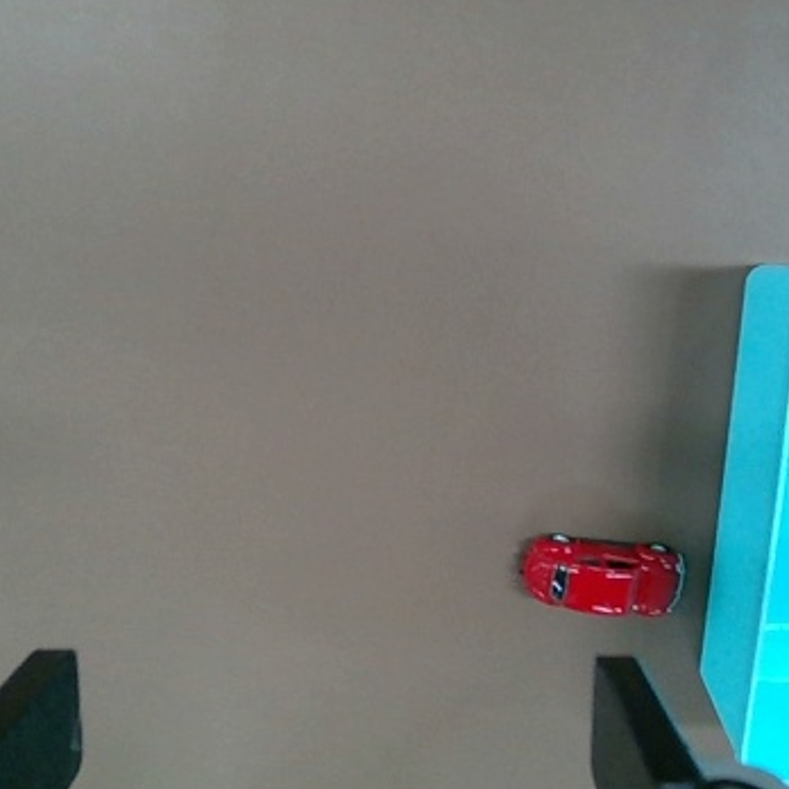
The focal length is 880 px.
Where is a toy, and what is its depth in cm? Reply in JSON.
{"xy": [574, 574], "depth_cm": 57.8}
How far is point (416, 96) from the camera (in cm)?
54.0
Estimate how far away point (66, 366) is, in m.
0.571
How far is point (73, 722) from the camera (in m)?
0.151
